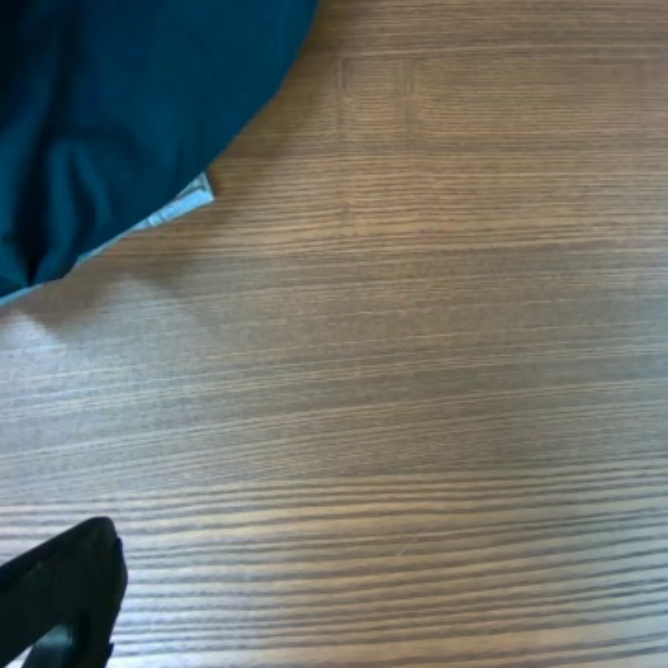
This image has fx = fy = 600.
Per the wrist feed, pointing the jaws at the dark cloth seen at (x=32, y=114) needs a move up.
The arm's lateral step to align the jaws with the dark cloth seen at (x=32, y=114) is 5 in to the left.
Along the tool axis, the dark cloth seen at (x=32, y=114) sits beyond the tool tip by 6 in.
